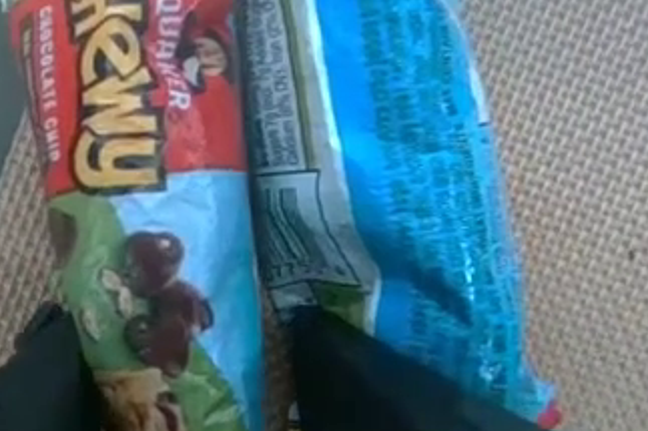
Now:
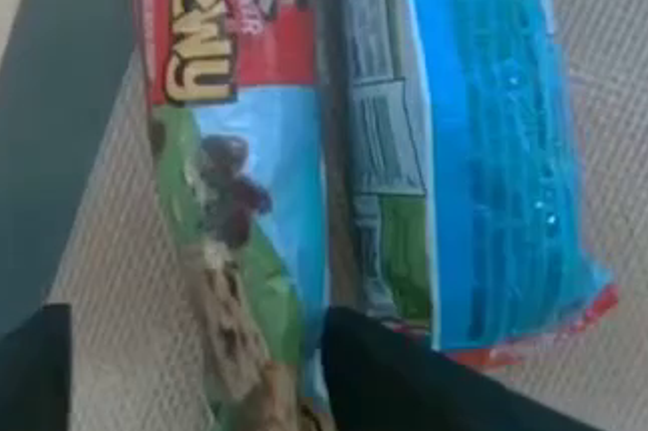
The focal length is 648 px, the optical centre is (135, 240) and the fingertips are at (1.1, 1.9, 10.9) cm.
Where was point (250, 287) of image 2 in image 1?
[192, 423]
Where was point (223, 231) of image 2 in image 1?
[155, 353]
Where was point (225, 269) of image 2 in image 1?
[159, 402]
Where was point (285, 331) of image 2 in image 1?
out of view
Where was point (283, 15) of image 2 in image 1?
[211, 88]
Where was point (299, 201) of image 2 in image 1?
[238, 310]
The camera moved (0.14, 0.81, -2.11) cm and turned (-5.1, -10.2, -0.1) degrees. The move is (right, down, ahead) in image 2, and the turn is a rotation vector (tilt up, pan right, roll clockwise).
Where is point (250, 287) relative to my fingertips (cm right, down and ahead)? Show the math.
In image 1: (192, 423)
Lens distortion: small
Corrected for the turn = (192, 423) rotated by (5.1, 10.2, 0.1) degrees = (309, 367)
Disparity in y = 367 - 287 = 80 px
Pixels from centre = 367 - 240 = 127 px
Depth = (focal length · move down - pixels from centre · move ahead) / disparity = (648 · 0.81 - 127 · (-2.11)) / 80 = (524.88 - (-267.97)) / 80 = 792.85 / 80 = 9.9 cm
Right of the camera = (x - centre x) · depth / focal length = (250 - 135) · 9.9 / 648 = 1.8 cm
Down from the camera = (y - centre y) · depth / focal length = (287 - 240) · 9.9 / 648 = 0.7 cm
Offset = (right, down, depth) - fingertips = (1.8, 0.7, 9.9) - (1.1, 1.9, 10.9) = (0.7, -1.2, -1.0) cm
Between the fingers? maybe
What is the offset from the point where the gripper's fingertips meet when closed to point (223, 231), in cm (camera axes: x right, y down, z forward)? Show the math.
In image 1: (155, 353)
Lens distortion: small
Corrected for the turn = (155, 353) rotated by (5.1, 10.2, 0.1) degrees = (271, 296)
Disparity in y = 296 - 231 = 65 px
Pixels from centre = 296 - 240 = 56 px
Depth = (focal length · move down - pixels from centre · move ahead) / disparity = (648 · 0.81 - 56 · (-2.11)) / 65 = (524.88 - (-118.16)) / 65 = 643.04 / 65 = 9.9 cm
Right of the camera = (x - centre x) · depth / focal length = (223 - 135) · 9.9 / 648 = 1.3 cm
Down from the camera = (y - centre y) · depth / focal length = (231 - 240) · 9.9 / 648 = -0.1 cm
Offset = (right, down, depth) - fingertips = (1.3, -0.1, 9.9) - (1.1, 1.9, 10.9) = (0.2, -2.0, -1.0) cm
Between the fingers? no
